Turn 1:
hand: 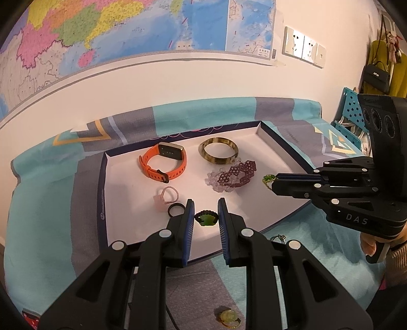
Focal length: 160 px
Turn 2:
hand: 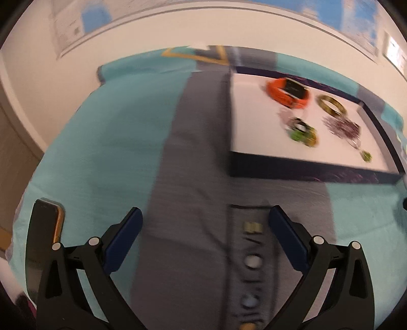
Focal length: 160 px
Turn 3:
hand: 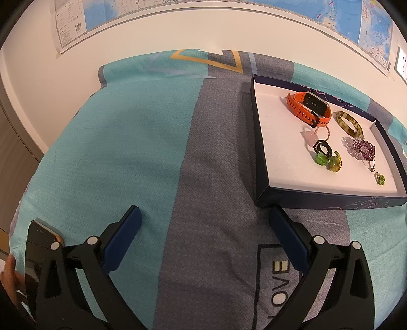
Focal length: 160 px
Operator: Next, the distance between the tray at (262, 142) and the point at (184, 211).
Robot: 3.2 inches
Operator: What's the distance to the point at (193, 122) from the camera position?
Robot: 6.7 inches
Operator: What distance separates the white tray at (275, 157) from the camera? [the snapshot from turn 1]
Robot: 10.4 inches
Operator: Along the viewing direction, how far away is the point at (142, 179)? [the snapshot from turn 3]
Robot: 5.1 inches
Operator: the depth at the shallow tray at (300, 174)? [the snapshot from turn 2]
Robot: 4.5 inches
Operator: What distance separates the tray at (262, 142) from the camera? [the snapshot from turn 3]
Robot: 4.7 inches
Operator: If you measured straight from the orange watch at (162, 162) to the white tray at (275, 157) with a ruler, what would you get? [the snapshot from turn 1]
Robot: 7.7 inches
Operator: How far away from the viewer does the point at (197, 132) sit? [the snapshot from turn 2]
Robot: 6.4 inches
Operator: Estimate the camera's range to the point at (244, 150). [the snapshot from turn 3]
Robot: 5.7 inches
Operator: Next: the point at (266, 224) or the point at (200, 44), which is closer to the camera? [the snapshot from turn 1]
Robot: The point at (266, 224)
